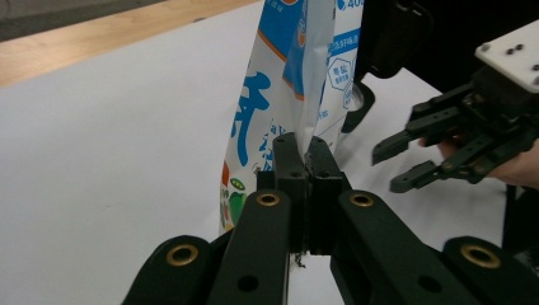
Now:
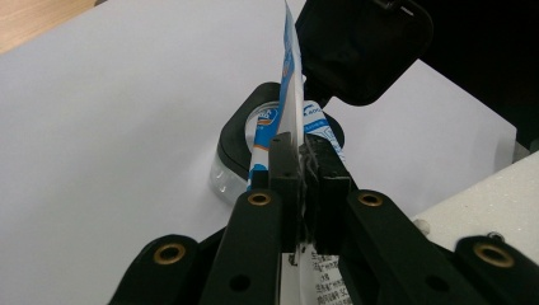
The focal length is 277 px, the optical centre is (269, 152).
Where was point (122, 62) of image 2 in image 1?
[214, 55]
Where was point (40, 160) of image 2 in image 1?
[163, 102]
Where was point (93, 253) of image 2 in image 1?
[196, 160]
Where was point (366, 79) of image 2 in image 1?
[391, 57]
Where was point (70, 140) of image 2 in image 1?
[181, 93]
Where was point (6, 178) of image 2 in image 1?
[144, 108]
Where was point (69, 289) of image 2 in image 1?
[181, 177]
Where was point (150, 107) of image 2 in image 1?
[232, 83]
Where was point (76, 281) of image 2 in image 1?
[185, 174]
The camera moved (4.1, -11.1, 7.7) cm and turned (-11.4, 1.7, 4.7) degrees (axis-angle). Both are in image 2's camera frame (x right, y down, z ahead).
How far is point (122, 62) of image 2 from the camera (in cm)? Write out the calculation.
Same point in image 1: (214, 55)
Lens distortion: small
Without the rotation = (214, 55) rotated by (11.4, -1.7, -4.7) degrees = (189, -7)
Shift in y = -7 - 62 = -69 px
Pixels from centre = -7 - 152 = -159 px
Depth = (focal length * move down - pixels from centre * move ahead) / shift = (277 * (-11.1) - (-159) * 7.7) / (-69) = (-3074.7 - (-1224.3)) / (-69) = -1850.4 / (-69) = 26.8 cm
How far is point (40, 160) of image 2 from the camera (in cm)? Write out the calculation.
Same point in image 1: (163, 102)
Lens distortion: small
Without the rotation = (163, 102) rotated by (11.4, -1.7, -4.7) degrees = (141, 51)
Shift in y = 51 - 160 = -109 px
Pixels from centre = 51 - 152 = -101 px
Depth = (focal length * move down - pixels from centre * move ahead) / shift = (277 * (-11.1) - (-101) * 7.7) / (-109) = (-3074.7 - (-777.7)) / (-109) = -2297 / (-109) = 21.1 cm
